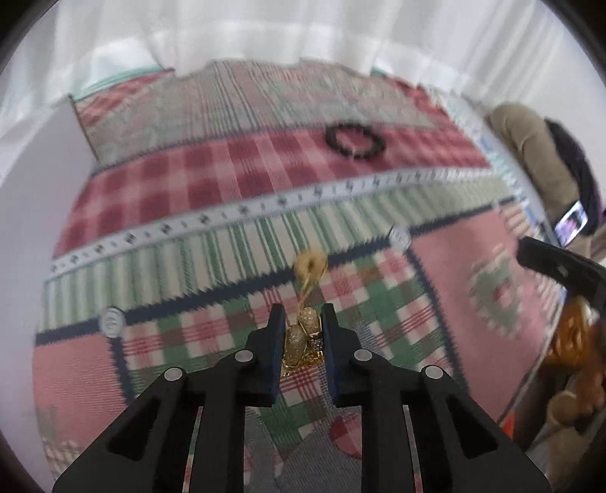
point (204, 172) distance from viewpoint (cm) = 19.2
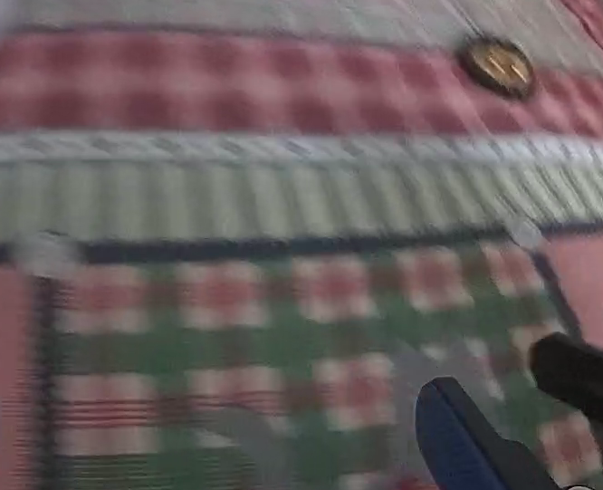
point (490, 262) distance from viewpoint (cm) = 27.7
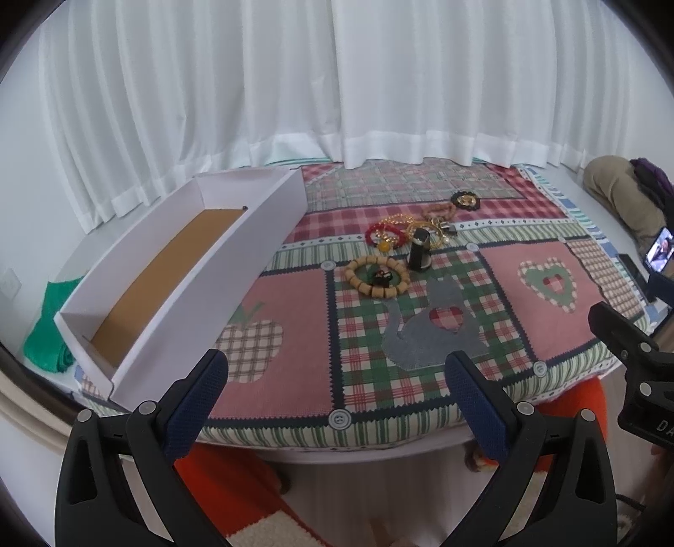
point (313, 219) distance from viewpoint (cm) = 49.9
